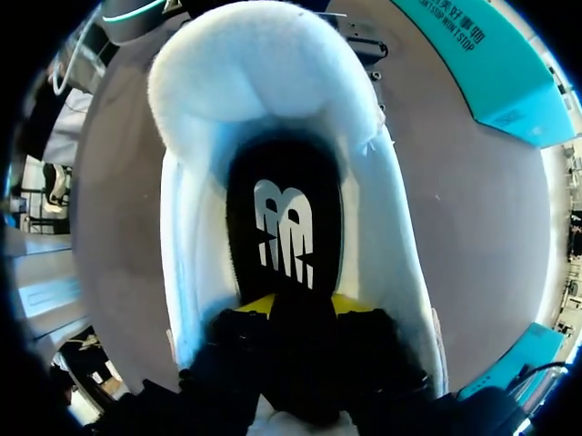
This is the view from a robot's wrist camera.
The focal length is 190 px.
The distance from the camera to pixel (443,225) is 5 inches.
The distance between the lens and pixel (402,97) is 5 inches.
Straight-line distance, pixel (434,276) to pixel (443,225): 2 inches.
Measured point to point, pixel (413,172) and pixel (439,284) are 4 inches apart.
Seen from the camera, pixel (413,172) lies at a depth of 5 inches.
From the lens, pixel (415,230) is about 5 inches away.
